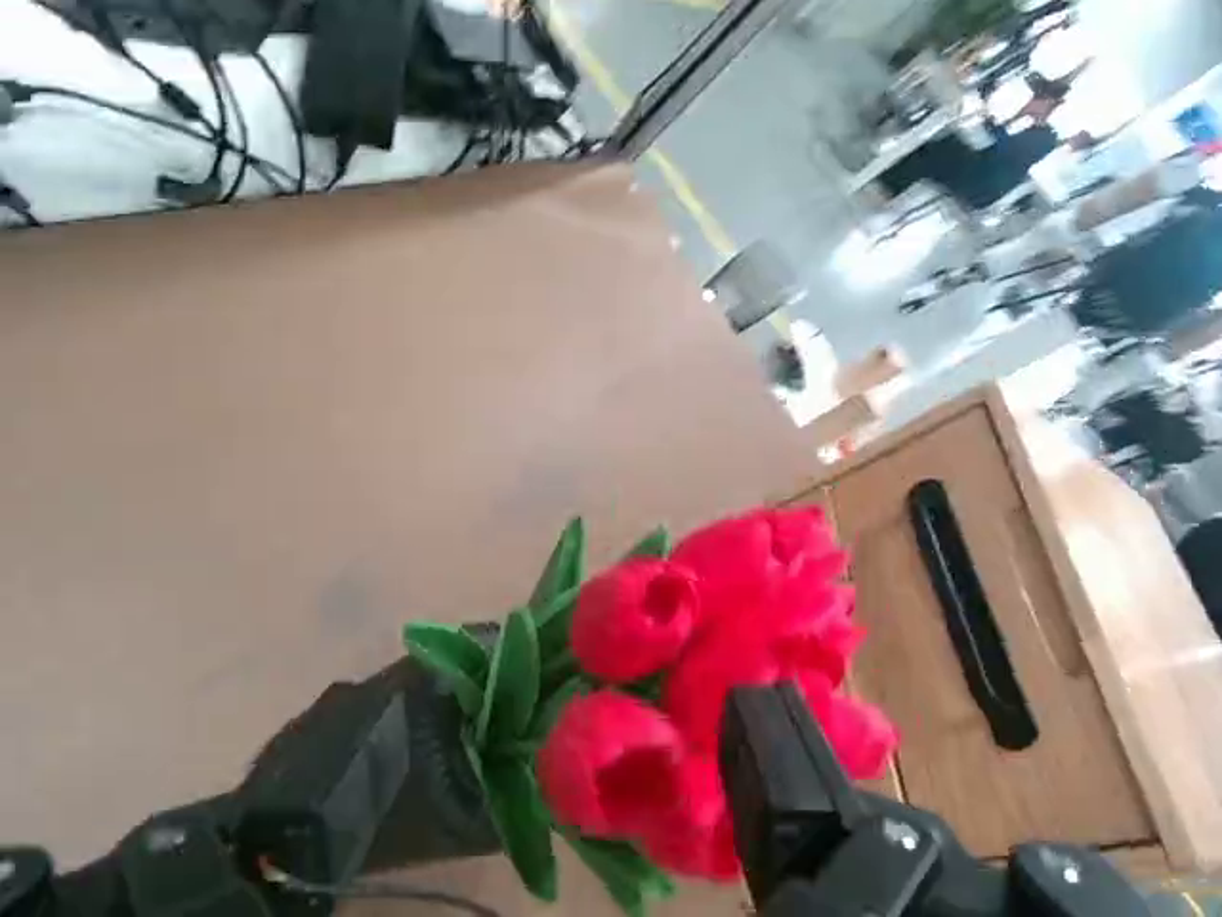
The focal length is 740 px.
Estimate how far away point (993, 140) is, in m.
5.08
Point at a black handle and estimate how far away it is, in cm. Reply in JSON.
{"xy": [974, 629], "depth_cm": 51.3}
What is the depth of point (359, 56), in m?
0.68
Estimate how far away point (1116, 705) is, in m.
0.44
